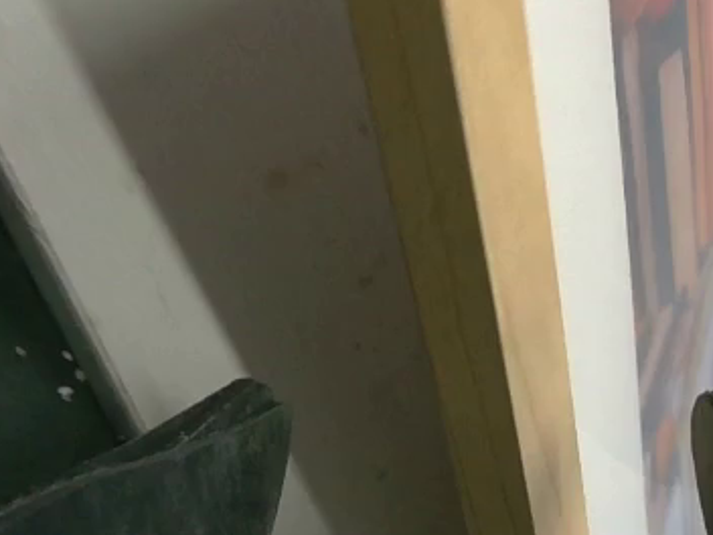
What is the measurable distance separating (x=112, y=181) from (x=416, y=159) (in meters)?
0.085

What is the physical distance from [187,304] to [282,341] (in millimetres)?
27

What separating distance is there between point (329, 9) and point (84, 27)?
0.072 m

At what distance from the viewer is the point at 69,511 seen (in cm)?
9.2

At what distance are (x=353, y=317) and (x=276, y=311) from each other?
0.025m

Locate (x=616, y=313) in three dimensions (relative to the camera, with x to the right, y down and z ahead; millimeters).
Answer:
(60, 10, 196)

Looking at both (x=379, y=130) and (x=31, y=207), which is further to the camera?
(x=31, y=207)

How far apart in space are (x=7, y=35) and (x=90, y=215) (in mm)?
36

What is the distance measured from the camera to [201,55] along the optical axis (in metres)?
0.209

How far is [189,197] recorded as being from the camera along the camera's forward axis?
202 mm

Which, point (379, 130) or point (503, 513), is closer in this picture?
point (379, 130)

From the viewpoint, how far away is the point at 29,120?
0.588ft

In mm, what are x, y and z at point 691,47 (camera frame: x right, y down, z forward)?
(87, -57, 218)

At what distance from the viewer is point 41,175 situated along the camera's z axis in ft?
0.589

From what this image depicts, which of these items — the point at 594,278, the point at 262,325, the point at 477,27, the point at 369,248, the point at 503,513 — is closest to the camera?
the point at 477,27

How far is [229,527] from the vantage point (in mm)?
124

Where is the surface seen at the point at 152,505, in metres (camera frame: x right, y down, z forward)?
(-0.021, 0.026, 0.098)

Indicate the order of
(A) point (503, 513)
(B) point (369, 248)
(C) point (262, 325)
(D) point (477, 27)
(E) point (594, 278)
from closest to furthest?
(D) point (477, 27) < (A) point (503, 513) < (E) point (594, 278) < (C) point (262, 325) < (B) point (369, 248)

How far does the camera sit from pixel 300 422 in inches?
8.45

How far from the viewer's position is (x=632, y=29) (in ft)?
0.597

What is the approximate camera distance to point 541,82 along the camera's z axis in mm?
151

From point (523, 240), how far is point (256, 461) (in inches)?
2.09

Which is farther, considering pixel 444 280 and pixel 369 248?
pixel 369 248
